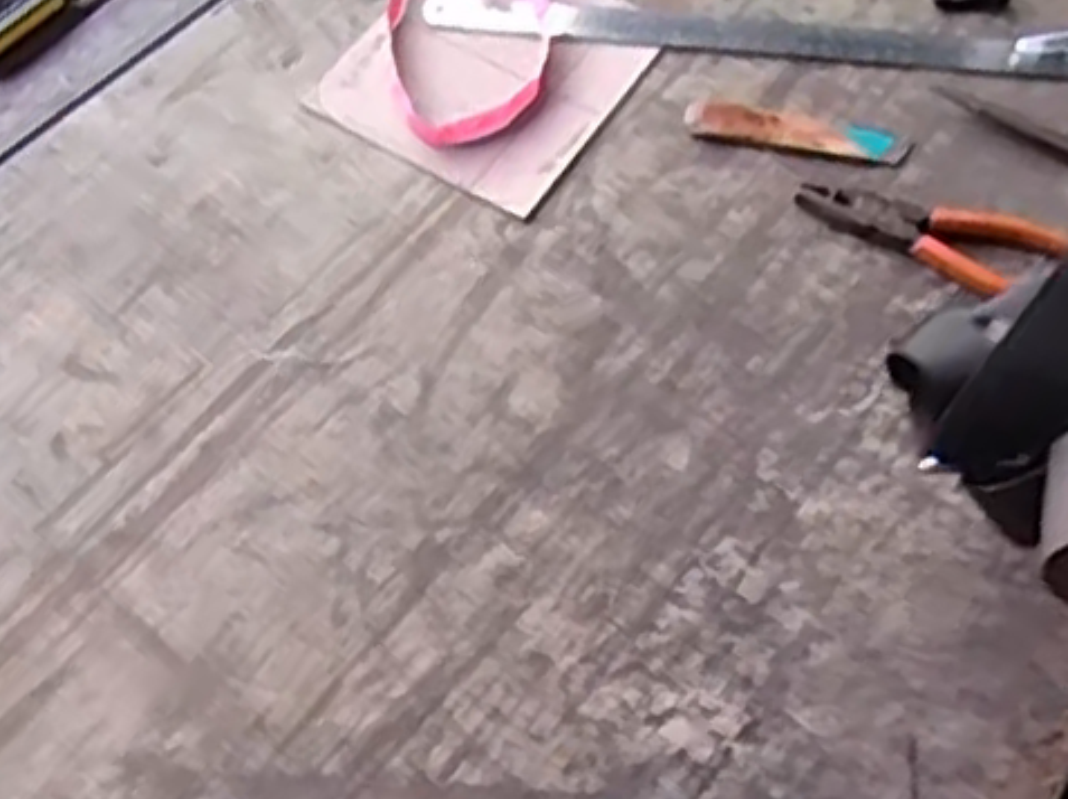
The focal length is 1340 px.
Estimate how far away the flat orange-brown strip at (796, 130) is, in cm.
80.2
